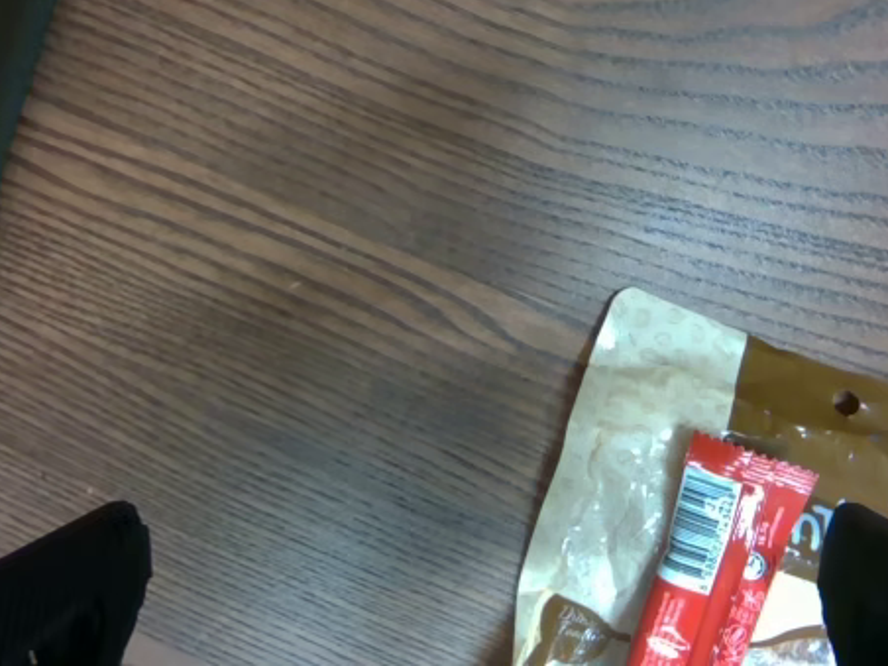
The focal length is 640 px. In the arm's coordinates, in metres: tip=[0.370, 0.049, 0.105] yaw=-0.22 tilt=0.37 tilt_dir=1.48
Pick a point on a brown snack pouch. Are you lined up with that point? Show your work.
Brown snack pouch: pixel (684, 378)
Where the gripper would land: (489, 387)
Error right in the picture ≈ 0.059 m
Error up in the picture ≈ 0.006 m
Picture right, in the arm's axes = (cos(yaw), sin(yaw)) = (cos(-0.22), sin(-0.22)) = (0.976, -0.218)
Picture up, in the arm's axes = (-sin(yaw), cos(yaw)) = (0.218, 0.976)
Move = error right × picture right + error up × picture up = 0.059 × (0.976, -0.218) + 0.006 × (0.218, 0.976) = (0.059, -0.007) m
Goal = tip + move = (0.370, 0.049) + (0.059, -0.007) = (0.429, 0.042) m
Distance to move = √(0.059² + (-0.007)²) = 0.059 m
Lined up (within 0.02 m)? 0.059 ≥ 0.02, so no
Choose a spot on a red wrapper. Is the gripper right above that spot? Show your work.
Red wrapper: pixel (745, 490)
Where the gripper would land: (489, 387)
Error right in the picture ≈ 0.070 m
Error up in the picture ≈ -0.020 m
Picture right, in the arm's axes = (cos(yaw), sin(yaw)) = (cos(-0.22), sin(-0.22)) = (0.976, -0.218)
Picture up, in the arm's axes = (-sin(yaw), cos(yaw)) = (0.218, 0.976)
Move = error right × picture right + error up × picture up = 0.070 × (0.976, -0.218) + (-0.020) × (0.218, 0.976) = (0.064, -0.035) m
Goal = tip + move = (0.370, 0.049) + (0.064, -0.035) = (0.434, 0.014) m
Distance to move = √(0.064² + (-0.035)²) = 0.073 m
Lined up (within 0.02 m)? 0.073 ≥ 0.02, so no
